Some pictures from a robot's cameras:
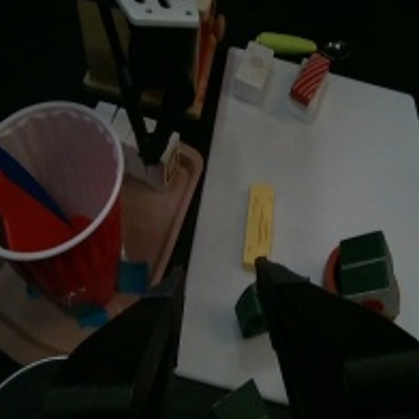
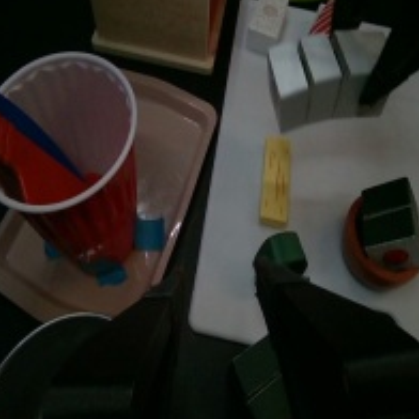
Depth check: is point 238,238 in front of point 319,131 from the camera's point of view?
yes
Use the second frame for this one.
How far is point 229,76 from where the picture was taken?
0.289 m
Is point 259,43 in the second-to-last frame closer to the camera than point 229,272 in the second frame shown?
no
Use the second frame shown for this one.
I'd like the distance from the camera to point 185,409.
0.192 m
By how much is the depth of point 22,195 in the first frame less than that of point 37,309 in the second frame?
0.035 m
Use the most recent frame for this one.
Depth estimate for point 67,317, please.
0.183 m
